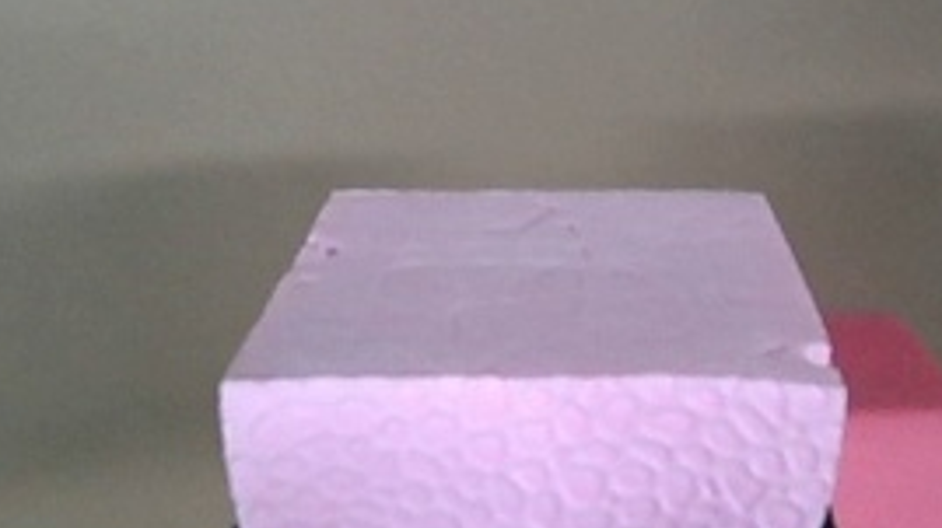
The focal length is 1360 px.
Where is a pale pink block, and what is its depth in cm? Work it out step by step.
Position in the image: (495, 393)
Opposite edges: (222, 400), (842, 400)
Size in pixels = 842 − 222 = 620 px
Physical size ≈ 6.0 cm
Distance = focal length × physical size / size in pixels = 1360 × 6.0 / 620 = 13.2 cm
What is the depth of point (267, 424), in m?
0.13
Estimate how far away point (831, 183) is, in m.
0.34
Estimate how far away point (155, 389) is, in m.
0.33
